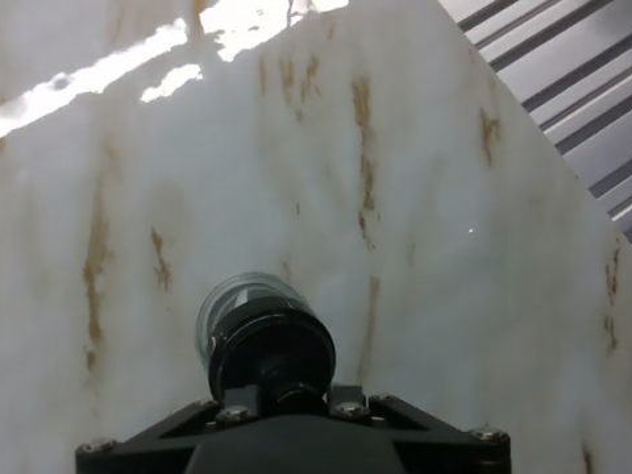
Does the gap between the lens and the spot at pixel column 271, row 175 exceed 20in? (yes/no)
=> No
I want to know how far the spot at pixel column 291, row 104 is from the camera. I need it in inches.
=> It's roughly 17.4in from the lens.
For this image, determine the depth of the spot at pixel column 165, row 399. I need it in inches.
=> The depth is 15.5in.
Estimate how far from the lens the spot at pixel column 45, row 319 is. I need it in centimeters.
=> Somewhere near 40.1cm.
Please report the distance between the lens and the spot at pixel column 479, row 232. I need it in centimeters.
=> I'd say 42.9cm.
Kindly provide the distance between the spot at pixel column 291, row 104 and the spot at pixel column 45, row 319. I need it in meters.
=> The distance is about 0.229m.
